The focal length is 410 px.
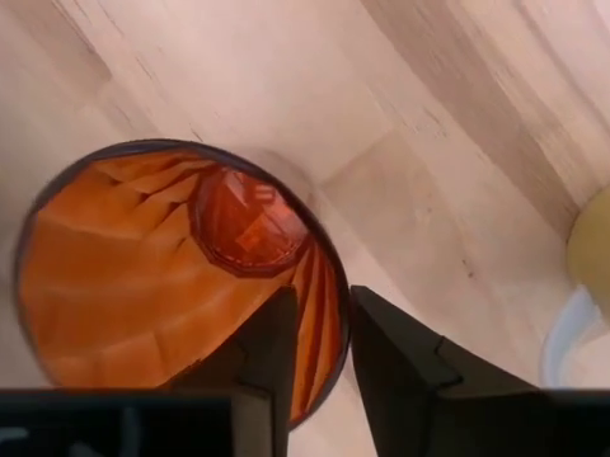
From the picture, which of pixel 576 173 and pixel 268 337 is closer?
pixel 268 337

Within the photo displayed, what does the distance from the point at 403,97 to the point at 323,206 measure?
0.212ft

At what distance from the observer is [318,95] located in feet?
0.65

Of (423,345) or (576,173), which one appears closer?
(423,345)

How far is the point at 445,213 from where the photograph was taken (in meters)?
0.21

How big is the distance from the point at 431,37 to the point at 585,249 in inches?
4.88

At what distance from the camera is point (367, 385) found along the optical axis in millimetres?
93

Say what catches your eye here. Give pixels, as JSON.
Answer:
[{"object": "translucent orange faceted tumbler", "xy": [172, 274]}]

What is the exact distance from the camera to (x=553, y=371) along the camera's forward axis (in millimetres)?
229

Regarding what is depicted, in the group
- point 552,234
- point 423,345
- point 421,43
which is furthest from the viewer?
point 552,234

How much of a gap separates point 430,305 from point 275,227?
0.308 feet

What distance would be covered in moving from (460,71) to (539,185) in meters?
0.07

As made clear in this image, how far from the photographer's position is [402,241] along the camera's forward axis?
21.4 centimetres

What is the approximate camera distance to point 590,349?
8.86 inches

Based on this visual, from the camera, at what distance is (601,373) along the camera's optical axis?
229 mm

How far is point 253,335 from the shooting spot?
7.4cm

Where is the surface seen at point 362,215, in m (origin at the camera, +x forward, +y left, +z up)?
(0.212, -0.029, 0.007)

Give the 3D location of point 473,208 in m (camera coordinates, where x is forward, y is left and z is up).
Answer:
(0.208, -0.084, 0.010)
